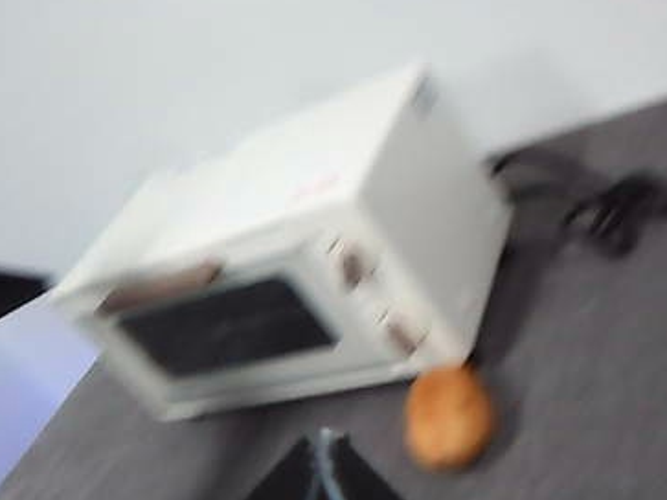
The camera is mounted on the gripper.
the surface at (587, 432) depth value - 22.3 in
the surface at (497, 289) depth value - 29.7 in
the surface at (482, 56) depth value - 35.9 in
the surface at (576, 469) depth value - 21.5 in
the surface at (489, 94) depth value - 37.2 in
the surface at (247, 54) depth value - 39.3 in
